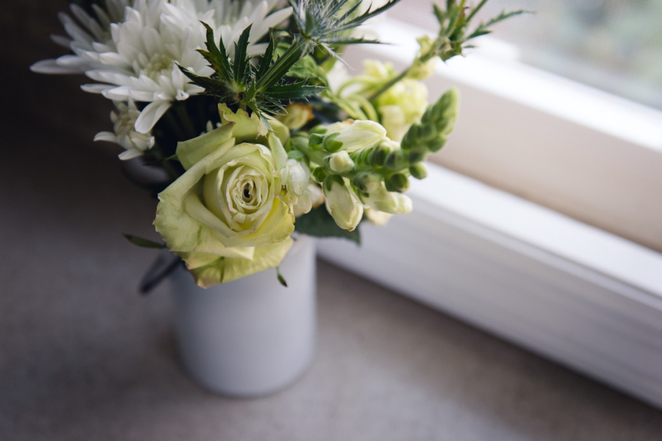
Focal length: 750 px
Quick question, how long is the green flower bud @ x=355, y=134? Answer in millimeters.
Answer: 34 mm.
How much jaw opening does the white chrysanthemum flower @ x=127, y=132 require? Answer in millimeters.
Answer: 29 mm.
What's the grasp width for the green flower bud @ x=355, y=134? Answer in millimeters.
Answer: 14 mm.
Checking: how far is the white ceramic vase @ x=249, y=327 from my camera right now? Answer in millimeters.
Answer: 500 mm.
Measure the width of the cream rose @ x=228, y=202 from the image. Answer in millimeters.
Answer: 64 mm.
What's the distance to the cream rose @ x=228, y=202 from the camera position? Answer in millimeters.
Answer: 351 mm.
